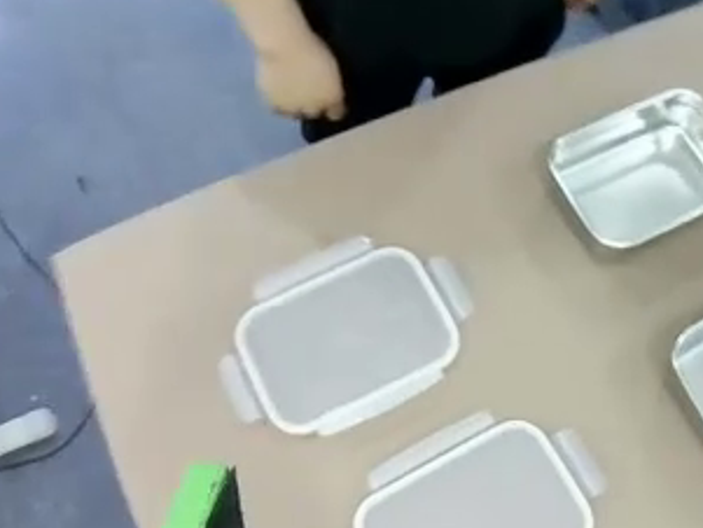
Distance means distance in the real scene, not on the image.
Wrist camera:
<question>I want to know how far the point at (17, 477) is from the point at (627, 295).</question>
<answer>1376 millimetres</answer>
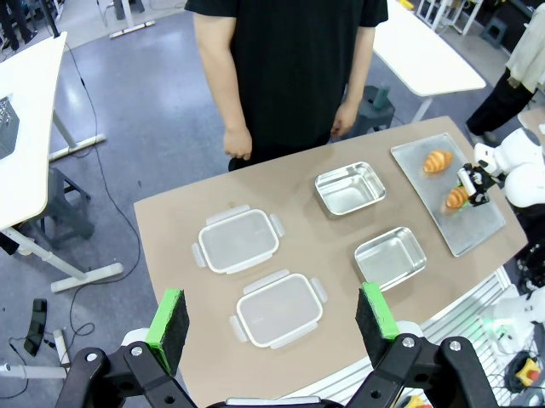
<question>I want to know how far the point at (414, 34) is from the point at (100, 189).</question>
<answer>2117 millimetres</answer>
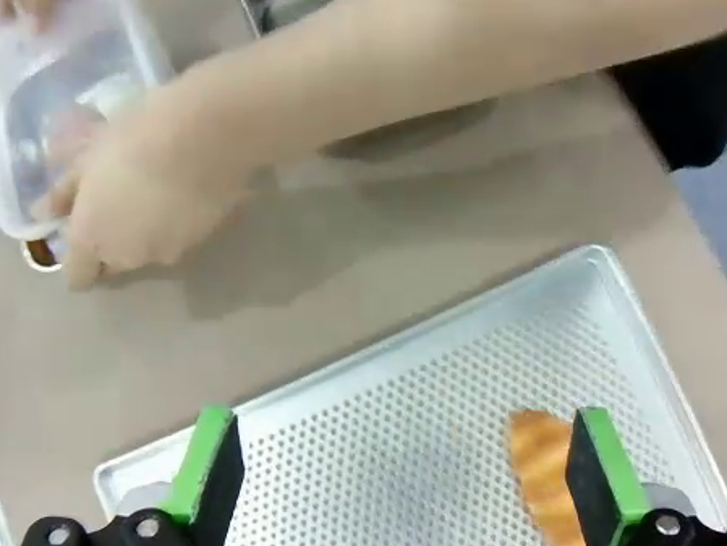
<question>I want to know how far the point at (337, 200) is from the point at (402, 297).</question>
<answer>86 millimetres</answer>
